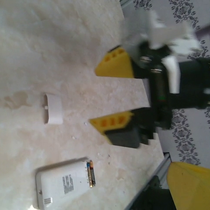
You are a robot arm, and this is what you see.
Estimate the distance between the fingertips and the batteries at (91, 173).
24.9 cm, roughly.

